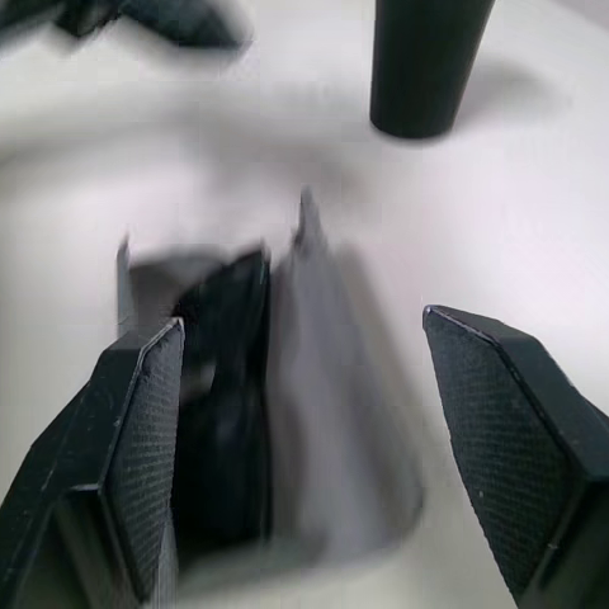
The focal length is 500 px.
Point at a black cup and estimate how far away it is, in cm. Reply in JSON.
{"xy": [428, 38], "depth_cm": 29.2}
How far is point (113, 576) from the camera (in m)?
0.066
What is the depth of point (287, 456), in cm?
20.2
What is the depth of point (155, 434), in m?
0.078
